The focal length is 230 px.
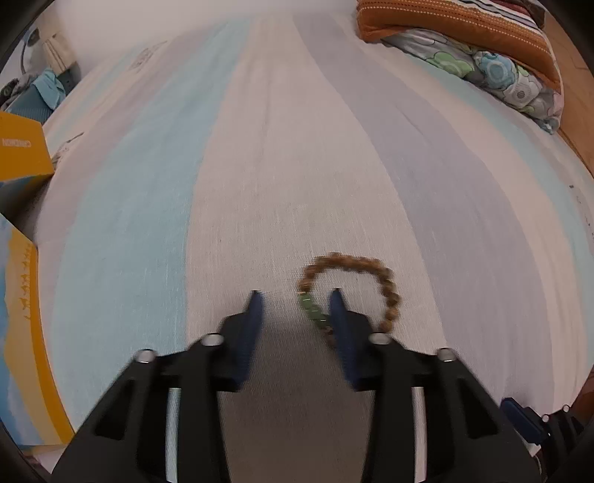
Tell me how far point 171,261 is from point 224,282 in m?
0.04

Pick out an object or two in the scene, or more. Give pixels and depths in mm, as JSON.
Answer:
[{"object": "striped bed sheet", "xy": [282, 149], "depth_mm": 176}]

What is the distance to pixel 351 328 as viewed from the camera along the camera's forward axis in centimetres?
8.6

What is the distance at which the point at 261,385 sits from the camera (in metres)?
0.10

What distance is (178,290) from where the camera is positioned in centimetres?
12.1

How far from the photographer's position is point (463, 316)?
112 millimetres

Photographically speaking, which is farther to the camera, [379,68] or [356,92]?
[379,68]

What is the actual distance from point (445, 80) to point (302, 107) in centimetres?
43.3

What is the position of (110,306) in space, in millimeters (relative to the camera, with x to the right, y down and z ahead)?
(-125, 42, 113)

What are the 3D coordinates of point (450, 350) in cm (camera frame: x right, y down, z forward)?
(5.9, 4.0, 6.5)

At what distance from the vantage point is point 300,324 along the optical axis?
0.11 meters

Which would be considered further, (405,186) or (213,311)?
(405,186)

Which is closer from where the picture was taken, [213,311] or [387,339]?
[387,339]

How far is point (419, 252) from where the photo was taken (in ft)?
0.43

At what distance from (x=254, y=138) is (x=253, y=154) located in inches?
0.95

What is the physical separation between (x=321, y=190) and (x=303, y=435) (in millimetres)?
151

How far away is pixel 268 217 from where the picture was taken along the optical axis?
143mm

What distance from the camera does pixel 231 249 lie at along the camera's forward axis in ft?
0.43
